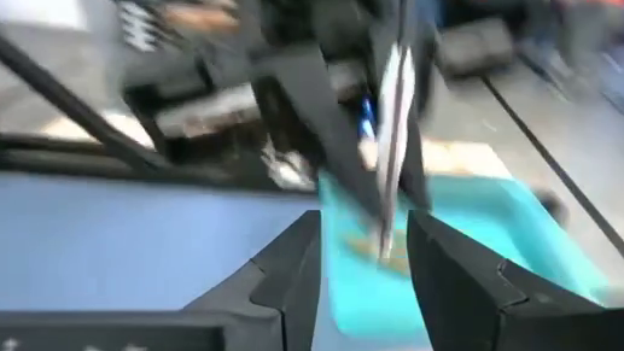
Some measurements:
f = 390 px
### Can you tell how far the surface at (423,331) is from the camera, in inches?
14.6

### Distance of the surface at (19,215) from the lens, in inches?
19.4

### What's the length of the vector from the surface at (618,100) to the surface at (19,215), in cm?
416.7

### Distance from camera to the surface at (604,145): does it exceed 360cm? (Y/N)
N

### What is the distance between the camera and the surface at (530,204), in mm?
467

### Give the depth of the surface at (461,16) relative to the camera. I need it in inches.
7.1

